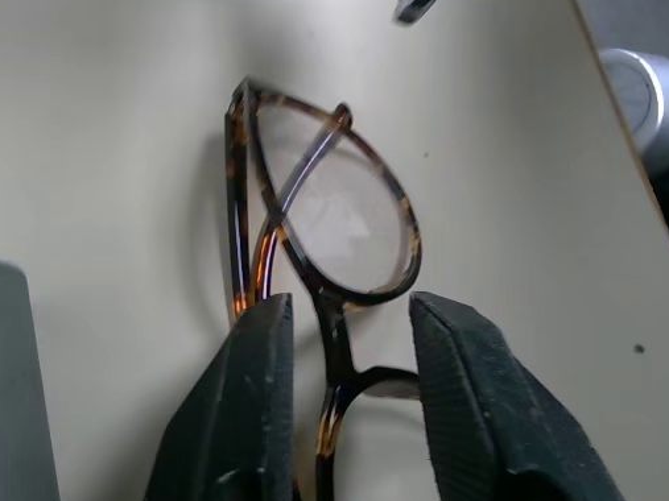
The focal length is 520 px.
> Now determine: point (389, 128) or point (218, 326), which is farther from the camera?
Point (389, 128).
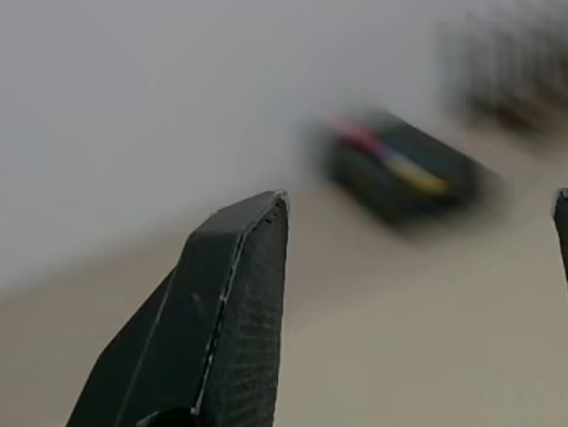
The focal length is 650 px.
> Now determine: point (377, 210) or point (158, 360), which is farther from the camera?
Point (377, 210).
